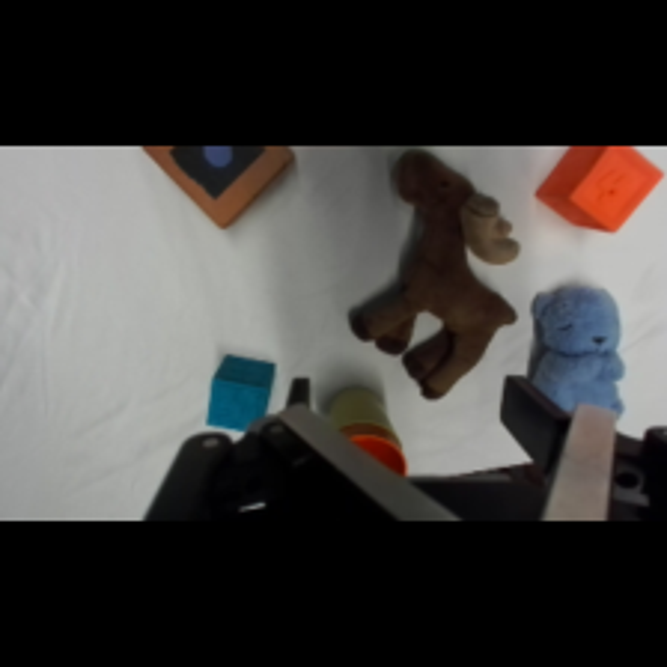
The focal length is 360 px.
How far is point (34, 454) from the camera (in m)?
0.434
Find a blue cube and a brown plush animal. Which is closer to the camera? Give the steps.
Blue cube: pixel (242, 391), depth ≈ 35.5 cm
Brown plush animal: pixel (439, 275), depth ≈ 31.2 cm
Depths: 31.2 < 35.5
Closer: brown plush animal
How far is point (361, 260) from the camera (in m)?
0.359
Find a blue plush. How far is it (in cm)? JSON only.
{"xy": [579, 346], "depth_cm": 33.6}
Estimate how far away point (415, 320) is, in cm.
36.9
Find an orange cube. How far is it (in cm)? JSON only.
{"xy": [600, 186], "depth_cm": 29.2}
